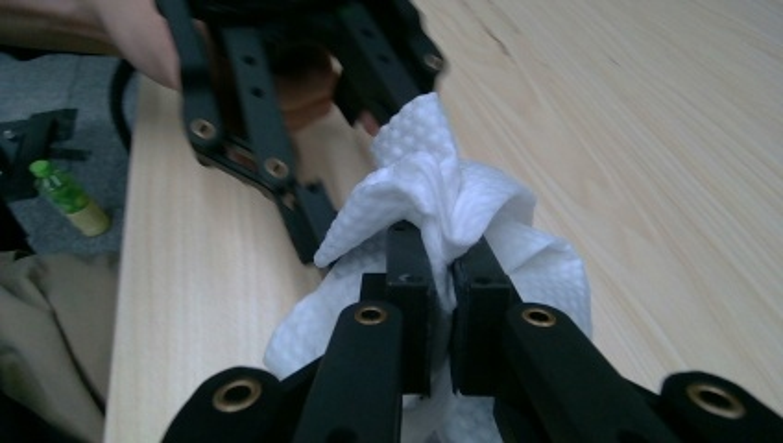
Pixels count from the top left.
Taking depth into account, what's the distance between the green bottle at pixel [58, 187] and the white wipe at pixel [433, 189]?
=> 1.04 metres.
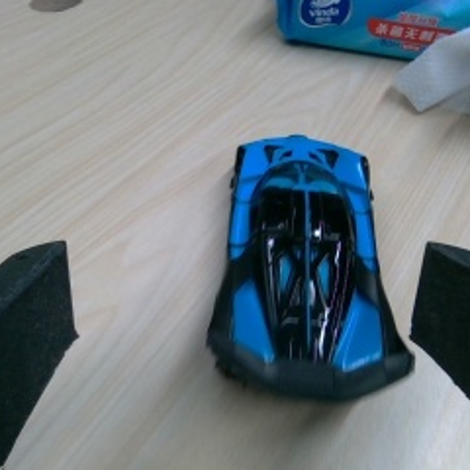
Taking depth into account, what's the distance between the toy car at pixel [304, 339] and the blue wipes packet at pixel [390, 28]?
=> 0.25 metres.
